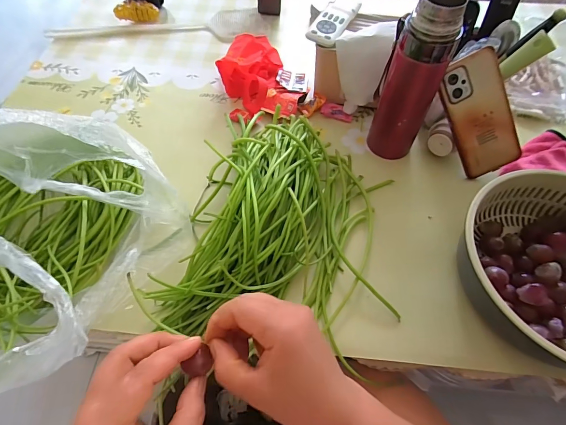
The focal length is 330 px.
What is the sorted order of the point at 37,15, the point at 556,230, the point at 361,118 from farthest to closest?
the point at 37,15, the point at 361,118, the point at 556,230

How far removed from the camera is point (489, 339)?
0.368 meters

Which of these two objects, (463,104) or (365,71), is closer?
(463,104)

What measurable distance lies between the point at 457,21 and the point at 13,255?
1.558 feet

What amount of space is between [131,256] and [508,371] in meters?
0.456

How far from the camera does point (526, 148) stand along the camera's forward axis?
51.3 cm

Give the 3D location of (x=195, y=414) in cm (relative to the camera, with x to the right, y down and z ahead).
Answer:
(-6.1, 14.0, 22.7)

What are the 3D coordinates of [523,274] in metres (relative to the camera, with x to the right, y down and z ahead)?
(0.286, 0.074, 0.388)

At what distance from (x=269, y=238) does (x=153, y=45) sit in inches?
20.93

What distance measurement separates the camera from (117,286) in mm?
367

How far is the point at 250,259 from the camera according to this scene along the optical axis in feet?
1.181

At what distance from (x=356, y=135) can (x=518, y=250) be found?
0.909 feet

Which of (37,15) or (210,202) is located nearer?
(210,202)

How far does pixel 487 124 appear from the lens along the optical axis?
452mm

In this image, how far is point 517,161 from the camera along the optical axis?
473 millimetres

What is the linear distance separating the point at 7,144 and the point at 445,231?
1.653 feet

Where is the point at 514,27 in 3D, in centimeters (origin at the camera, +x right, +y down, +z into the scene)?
(32.3, -25.8, 45.7)

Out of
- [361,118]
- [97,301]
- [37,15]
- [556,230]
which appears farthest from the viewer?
[37,15]

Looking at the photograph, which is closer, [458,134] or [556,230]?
[556,230]

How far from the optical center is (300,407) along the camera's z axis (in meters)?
0.236

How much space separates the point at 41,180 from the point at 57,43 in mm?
488

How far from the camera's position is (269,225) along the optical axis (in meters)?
0.391

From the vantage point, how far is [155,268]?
391 mm
